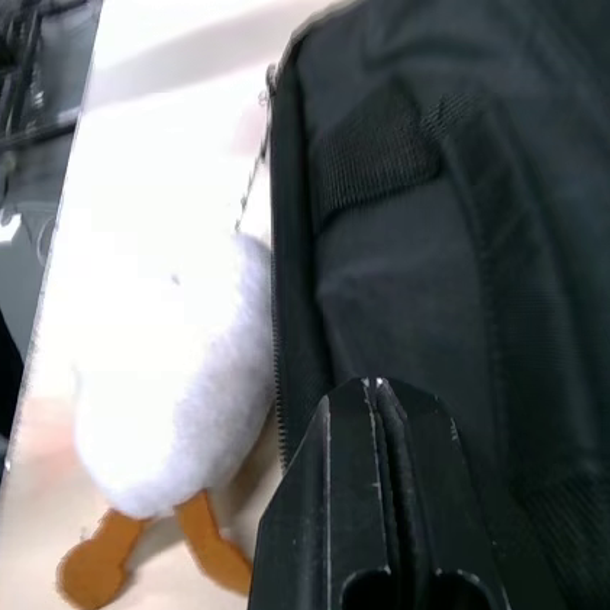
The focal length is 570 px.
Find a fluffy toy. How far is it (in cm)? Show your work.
Location: (167, 431)
Endpoints: (76, 415), (259, 431)
Size in pixels = √((259 − 76)² + (431 − 415)²) = 184 px
Real size ≈ 4.8 cm
Distance = focal length × real size ÷ size in pixels = 570 × 4.8 ÷ 184 = 14.9 cm
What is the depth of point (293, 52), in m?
0.23
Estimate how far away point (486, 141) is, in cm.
16.0
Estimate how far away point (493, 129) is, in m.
0.16
